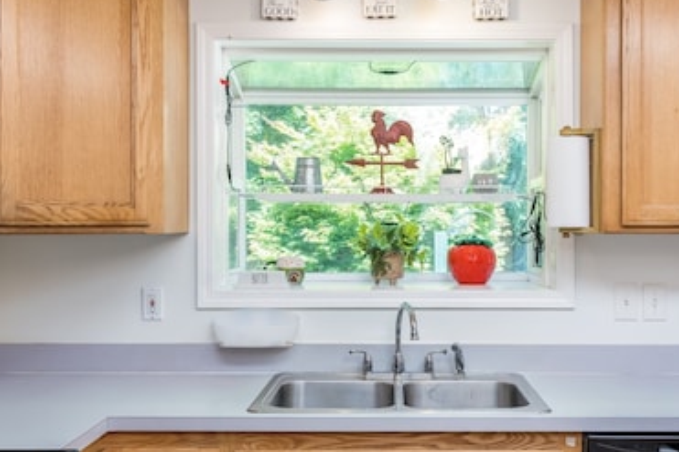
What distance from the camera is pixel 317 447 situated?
1.85 metres

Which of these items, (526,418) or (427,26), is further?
(427,26)

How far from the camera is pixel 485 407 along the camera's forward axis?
227cm

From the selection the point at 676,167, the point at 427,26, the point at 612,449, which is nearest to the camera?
the point at 612,449

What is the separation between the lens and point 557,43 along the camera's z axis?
7.86 ft

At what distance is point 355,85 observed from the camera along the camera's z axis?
2708mm

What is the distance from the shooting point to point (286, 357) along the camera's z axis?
2450mm

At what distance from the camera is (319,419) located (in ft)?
6.02

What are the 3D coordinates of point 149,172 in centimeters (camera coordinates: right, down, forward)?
(-55, -15, 217)

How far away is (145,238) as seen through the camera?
2526mm

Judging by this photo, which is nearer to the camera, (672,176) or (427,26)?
(672,176)

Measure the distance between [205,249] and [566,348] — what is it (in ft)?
4.14

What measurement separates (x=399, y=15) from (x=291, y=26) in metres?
0.36

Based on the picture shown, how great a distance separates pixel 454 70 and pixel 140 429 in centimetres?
163

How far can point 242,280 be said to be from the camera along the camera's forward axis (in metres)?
2.63

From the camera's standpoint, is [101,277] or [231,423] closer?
[231,423]

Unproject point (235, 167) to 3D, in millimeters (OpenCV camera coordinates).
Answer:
(-376, -213, 2697)

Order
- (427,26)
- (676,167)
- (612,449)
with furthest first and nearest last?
1. (427,26)
2. (676,167)
3. (612,449)

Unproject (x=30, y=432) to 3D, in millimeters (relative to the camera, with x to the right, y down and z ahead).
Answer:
(-721, 487, 1758)

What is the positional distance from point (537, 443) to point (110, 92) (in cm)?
153

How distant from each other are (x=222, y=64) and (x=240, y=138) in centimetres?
28

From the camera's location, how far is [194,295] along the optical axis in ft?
8.19

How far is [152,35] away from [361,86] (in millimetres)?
808
